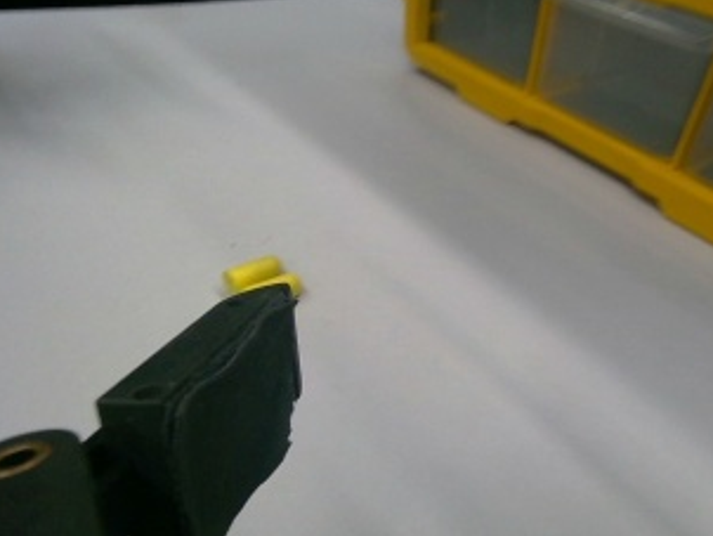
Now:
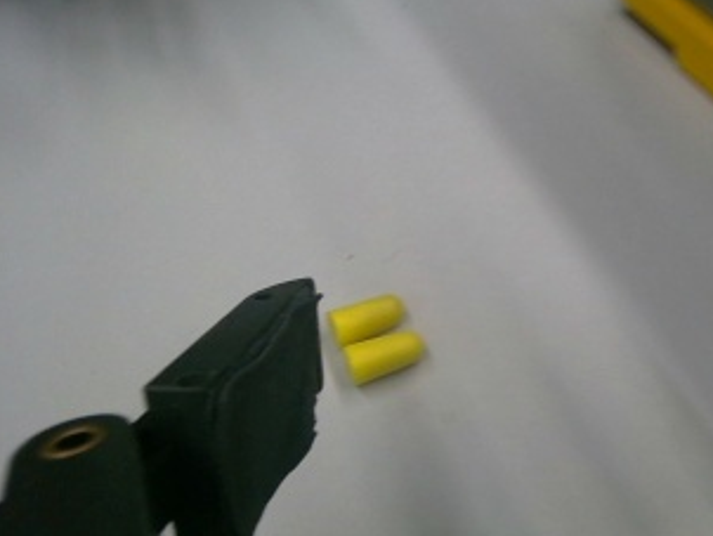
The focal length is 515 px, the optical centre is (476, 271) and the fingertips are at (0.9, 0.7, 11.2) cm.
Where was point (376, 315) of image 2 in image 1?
[263, 266]
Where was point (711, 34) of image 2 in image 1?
[476, 73]
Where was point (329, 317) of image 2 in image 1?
[225, 274]
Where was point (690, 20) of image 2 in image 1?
[461, 67]
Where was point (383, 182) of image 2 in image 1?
[248, 197]
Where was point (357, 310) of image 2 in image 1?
[247, 265]
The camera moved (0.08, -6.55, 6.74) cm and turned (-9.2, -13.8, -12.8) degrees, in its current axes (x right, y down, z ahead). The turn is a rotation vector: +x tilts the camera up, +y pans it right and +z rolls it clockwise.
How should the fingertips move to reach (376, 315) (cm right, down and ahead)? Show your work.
In image 1: (263, 266)
Lens distortion: small
Corrected for the turn = (263, 266) rotated by (9.2, 13.8, 12.8) degrees = (409, 154)
Parallax in y = 154 - 315 = -161 px
Pixels from centre = 154 - 271 = -117 px
Depth = (focal length · move down - pixels from centre · move ahead) / parallax = (515 · (-6.55) - (-117) · 6.74) / (-161) = (-3373.25 - (-788.58)) / (-161) = -2584.67 / (-161) = 16.1 cm
Right of the camera = (x - centre x) · depth / focal length = (376 - 476) · 16.1 / 515 = -3.1 cm
Down from the camera = (y - centre y) · depth / focal length = (315 - 271) · 16.1 / 515 = 1.4 cm
Offset = (right, down, depth) - fingertips = (-3.1, 1.4, 16.1) - (0.9, 0.7, 11.2) = (-4.0, 0.7, 4.9) cm
Between the fingers? no
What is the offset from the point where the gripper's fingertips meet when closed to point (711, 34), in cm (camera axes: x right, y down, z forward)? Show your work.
In image 1: (476, 73)
Lens distortion: small
Corrected for the turn = (476, 73) rotated by (9.2, 13.8, 12.8) degrees = (667, -19)
Parallax in y = -19 - 34 = -53 px
Pixels from centre = -19 - 271 = -290 px
Depth = (focal length · move down - pixels from centre · move ahead) / parallax = (515 · (-6.55) - (-290) · 6.74) / (-53) = (-3373.25 - (-1954.6)) / (-53) = -1418.65 / (-53) = 26.8 cm
Right of the camera ≈ 12.4 cm
Down from the camera ≈ -12.5 cm
Offset = (right, down, depth) - fingertips = (12.4, -12.5, 26.8) - (0.9, 0.7, 11.2) = (11.5, -13.2, 15.6) cm
Between the fingers? no
